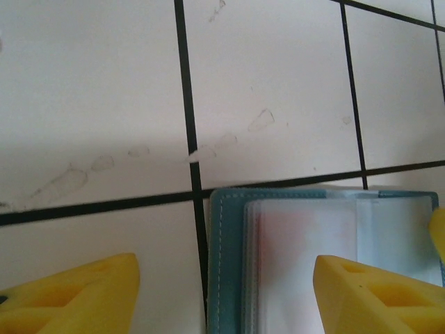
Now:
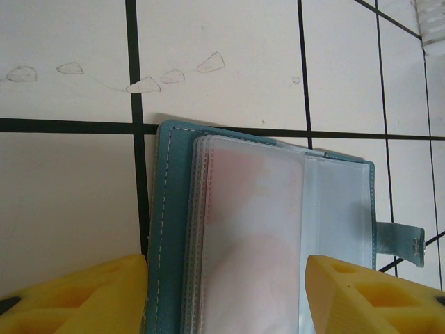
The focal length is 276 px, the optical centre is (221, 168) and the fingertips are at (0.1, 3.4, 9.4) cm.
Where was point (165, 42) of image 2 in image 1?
[218, 110]
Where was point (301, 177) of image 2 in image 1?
[354, 223]
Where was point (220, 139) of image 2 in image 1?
[269, 201]
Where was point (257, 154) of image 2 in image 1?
[305, 210]
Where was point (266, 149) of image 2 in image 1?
[315, 204]
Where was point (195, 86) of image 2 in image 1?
[247, 145]
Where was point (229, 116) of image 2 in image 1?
[280, 169]
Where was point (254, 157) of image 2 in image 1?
[303, 214]
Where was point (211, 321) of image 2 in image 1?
out of view
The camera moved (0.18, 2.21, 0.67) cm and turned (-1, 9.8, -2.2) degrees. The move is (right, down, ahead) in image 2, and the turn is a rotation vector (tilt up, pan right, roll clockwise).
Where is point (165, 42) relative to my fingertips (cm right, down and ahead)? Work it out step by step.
Same point in image 1: (218, 110)
Lens distortion: small
With the camera's turn undone = (218, 110) rotated by (1, -9.8, 2.2) degrees = (173, 103)
Parallax in y = 103 - 42 = 61 px
Pixels from centre = 103 - 168 = -65 px
Depth = (focal length × move down - pixels from centre × move ahead) / parallax = (276 × 2.21 - (-65) × 0.67) / 61 = (609.96 - (-43.55)) / 61 = 653.51 / 61 = 10.7 cm
Right of the camera = (x - centre x) × depth / focal length = (165 - 221) × 10.7 / 276 = -2.2 cm
Down from the camera = (y - centre y) × depth / focal length = (42 - 168) × 10.7 / 276 = -4.9 cm
Offset = (right, down, depth) - fingertips = (-2.2, -4.9, 10.7) - (0.1, 3.4, 9.4) = (-2.3, -8.3, 1.3) cm
Between the fingers? no
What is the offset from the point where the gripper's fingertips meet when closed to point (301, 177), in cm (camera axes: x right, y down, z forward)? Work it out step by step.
Same point in image 1: (354, 223)
Lens distortion: small
With the camera's turn undone = (354, 223) rotated by (1, -9.8, 2.2) degrees = (298, 219)
Parallax in y = 219 - 177 = 42 px
Pixels from centre = 219 - 168 = 51 px
Depth = (focal length × move down - pixels from centre × move ahead) / parallax = (276 × 2.21 - 51 × 0.67) / 42 = (609.96 - 34.17) / 42 = 575.79 / 42 = 13.7 cm
Right of the camera = (x - centre x) × depth / focal length = (301 - 221) × 13.7 / 276 = 4.0 cm
Down from the camera = (y - centre y) × depth / focal length = (177 - 168) × 13.7 / 276 = 0.4 cm
Offset = (right, down, depth) - fingertips = (4.0, 0.4, 13.7) - (0.1, 3.4, 9.4) = (3.9, -3.0, 4.3) cm
Between the fingers? no
